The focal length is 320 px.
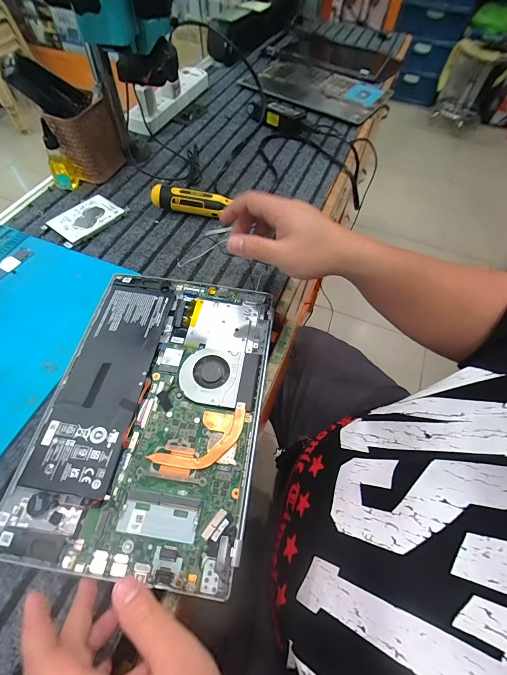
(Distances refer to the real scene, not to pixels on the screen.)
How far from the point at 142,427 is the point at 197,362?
90mm

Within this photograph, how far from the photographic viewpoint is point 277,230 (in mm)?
346

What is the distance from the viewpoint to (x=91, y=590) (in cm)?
26.4

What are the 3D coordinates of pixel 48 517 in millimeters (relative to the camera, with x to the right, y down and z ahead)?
(-185, 163, 290)

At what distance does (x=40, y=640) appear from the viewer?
0.20 meters

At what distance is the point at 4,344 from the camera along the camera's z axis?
1.261ft

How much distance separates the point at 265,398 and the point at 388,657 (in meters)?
0.23

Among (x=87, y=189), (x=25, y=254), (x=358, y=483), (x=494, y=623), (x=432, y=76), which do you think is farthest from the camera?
(x=432, y=76)

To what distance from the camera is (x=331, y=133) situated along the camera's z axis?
65.0 cm

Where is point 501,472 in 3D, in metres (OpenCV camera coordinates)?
(0.173, 0.094, 0.224)

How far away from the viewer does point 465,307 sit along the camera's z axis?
347 millimetres

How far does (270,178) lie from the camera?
584 mm

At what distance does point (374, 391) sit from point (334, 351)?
0.11 meters

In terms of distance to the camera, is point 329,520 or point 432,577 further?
point 329,520

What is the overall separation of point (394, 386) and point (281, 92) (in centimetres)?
69.7

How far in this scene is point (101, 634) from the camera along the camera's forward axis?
25.1 centimetres

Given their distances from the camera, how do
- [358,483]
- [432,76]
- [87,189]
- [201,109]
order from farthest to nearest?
[432,76] > [201,109] > [87,189] > [358,483]

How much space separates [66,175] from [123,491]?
499 mm

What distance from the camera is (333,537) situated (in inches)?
12.83

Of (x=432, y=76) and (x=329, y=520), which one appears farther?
(x=432, y=76)

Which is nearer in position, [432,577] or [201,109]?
[432,577]

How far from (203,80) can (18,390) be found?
0.74m

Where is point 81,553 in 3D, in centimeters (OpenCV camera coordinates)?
(-14.9, 18.7, 27.8)
